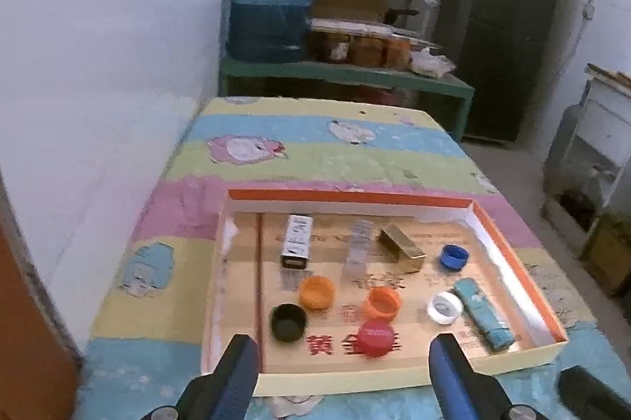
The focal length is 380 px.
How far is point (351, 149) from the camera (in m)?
0.59
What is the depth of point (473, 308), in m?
0.33
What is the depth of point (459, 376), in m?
0.09
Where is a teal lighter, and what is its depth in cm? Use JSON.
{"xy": [485, 313], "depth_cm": 32.8}
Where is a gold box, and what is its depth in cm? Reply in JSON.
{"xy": [402, 247], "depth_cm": 37.1}
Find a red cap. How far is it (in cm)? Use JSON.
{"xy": [375, 338], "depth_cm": 29.0}
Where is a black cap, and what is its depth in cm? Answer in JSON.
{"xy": [288, 321], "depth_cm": 29.3}
